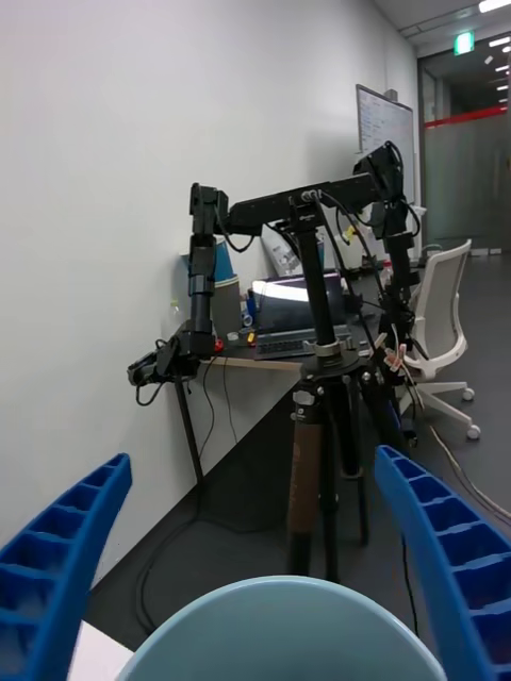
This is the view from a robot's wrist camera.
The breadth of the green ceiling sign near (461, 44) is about 0.2m.
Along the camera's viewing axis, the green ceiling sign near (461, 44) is 5.1m out.
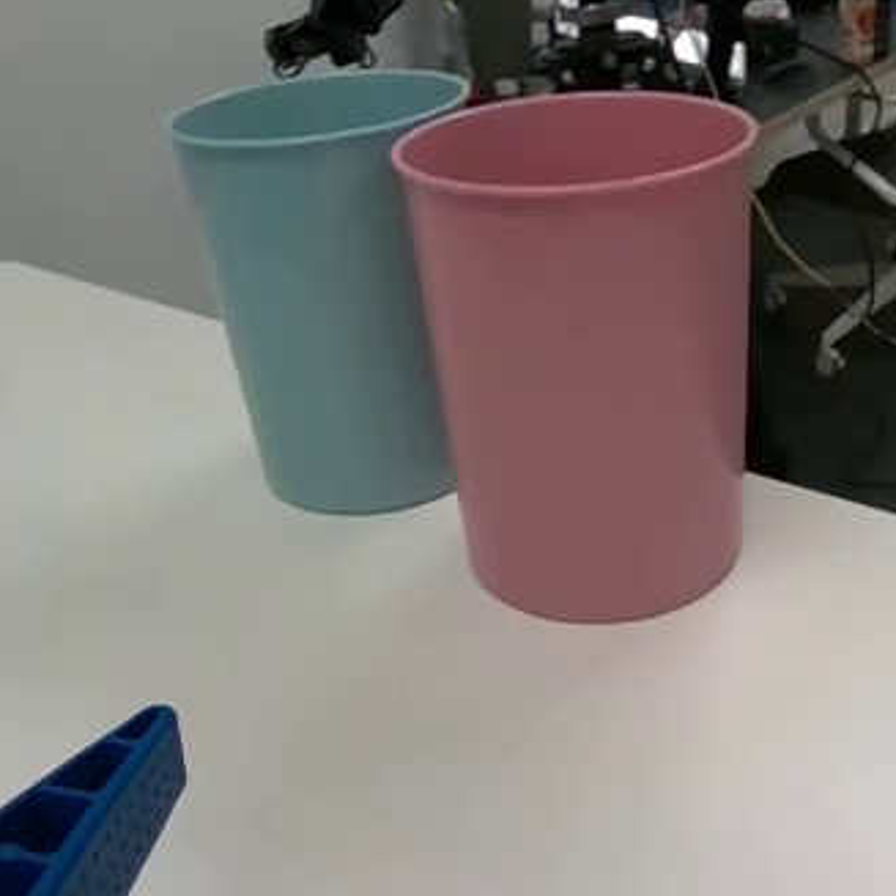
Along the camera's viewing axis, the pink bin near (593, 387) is 0.5m out.
